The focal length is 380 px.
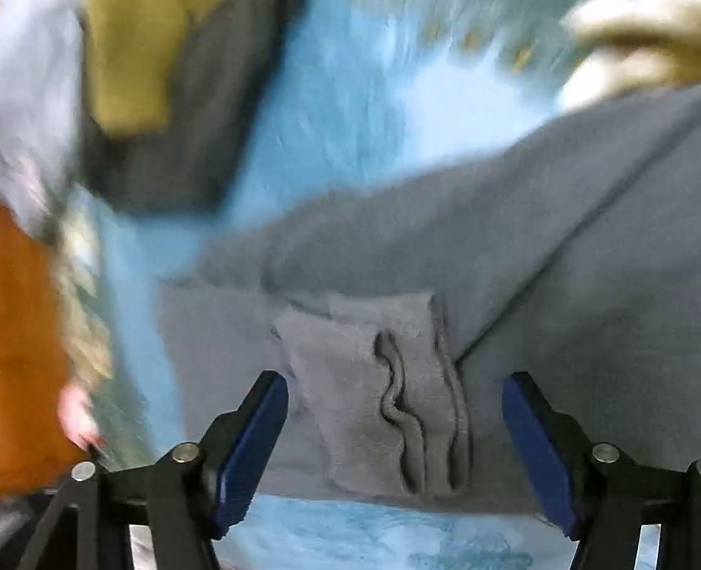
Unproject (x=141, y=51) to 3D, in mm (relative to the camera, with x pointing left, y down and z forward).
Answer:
(167, -175, 218)

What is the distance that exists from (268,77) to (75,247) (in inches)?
24.96

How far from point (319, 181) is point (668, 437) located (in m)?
0.23

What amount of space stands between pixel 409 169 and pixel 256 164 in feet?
0.41

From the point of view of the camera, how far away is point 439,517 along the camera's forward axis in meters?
0.19

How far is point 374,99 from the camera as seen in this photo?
0.19 meters

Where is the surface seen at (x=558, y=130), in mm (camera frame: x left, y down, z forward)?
(-80, -60, 123)

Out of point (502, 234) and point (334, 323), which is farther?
point (334, 323)

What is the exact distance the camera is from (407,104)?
0.18 m

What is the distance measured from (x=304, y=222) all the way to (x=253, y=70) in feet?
0.41

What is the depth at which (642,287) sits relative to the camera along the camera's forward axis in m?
0.12

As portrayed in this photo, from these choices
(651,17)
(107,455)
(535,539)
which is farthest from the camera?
(107,455)

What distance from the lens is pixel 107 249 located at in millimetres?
483

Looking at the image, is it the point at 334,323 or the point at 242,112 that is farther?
the point at 242,112

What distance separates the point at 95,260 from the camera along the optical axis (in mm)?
528

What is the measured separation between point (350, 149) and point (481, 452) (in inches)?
6.92

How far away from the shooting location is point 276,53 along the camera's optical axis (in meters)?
0.24

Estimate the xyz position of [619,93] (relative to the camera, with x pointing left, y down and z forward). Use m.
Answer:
(-0.115, -0.084, 0.118)

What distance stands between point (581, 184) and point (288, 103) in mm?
193

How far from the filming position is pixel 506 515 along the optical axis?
0.541ft

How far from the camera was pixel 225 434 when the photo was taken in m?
0.09

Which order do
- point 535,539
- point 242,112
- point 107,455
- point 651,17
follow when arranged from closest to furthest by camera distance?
1. point 651,17
2. point 535,539
3. point 242,112
4. point 107,455

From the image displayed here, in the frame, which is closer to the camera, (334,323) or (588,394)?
(588,394)
